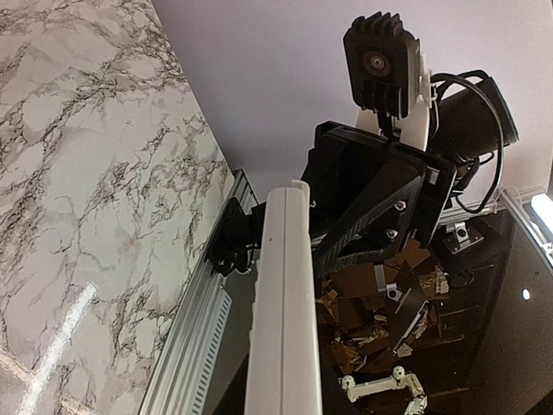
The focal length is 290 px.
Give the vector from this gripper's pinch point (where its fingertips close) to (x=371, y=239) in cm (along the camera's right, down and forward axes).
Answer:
(5.4, -3.7, 8.2)

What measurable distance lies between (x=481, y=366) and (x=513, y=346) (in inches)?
37.85

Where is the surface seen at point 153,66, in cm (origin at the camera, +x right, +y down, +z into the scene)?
(-24.5, -28.0, 47.2)

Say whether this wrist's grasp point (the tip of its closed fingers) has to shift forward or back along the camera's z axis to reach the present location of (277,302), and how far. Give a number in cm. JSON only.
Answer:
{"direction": "back", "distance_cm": 1.9}

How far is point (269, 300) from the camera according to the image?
0.07 metres

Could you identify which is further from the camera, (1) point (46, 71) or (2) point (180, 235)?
(2) point (180, 235)

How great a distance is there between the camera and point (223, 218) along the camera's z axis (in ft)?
2.05

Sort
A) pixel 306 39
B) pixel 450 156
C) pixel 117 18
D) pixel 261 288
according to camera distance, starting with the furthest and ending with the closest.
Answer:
1. pixel 306 39
2. pixel 117 18
3. pixel 450 156
4. pixel 261 288

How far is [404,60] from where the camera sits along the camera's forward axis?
116mm

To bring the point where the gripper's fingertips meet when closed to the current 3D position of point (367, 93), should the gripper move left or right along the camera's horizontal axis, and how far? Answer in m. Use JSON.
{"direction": "right", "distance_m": 0.045}

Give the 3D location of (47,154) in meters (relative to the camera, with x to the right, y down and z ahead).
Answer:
(-0.265, -0.067, 0.251)

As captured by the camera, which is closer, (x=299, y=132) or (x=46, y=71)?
(x=46, y=71)

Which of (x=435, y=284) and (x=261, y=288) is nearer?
(x=261, y=288)

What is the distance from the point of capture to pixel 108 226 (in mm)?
328

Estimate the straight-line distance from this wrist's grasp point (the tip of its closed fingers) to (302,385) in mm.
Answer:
41

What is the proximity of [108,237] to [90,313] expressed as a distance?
0.10 metres

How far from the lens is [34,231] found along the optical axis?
22.4 centimetres

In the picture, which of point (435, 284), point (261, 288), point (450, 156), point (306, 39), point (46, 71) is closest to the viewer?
point (261, 288)

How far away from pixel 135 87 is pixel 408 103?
45.0 cm

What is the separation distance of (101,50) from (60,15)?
0.09 metres

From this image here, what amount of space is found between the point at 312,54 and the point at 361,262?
1.818 feet

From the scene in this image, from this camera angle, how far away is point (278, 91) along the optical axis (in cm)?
63.1

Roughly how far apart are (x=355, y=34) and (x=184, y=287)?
434 millimetres

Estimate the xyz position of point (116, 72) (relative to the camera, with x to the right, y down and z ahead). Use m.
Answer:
(-0.263, -0.224, 0.376)

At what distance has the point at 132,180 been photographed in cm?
38.7

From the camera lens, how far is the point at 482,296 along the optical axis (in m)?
3.24

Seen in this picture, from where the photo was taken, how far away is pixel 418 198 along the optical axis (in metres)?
0.17
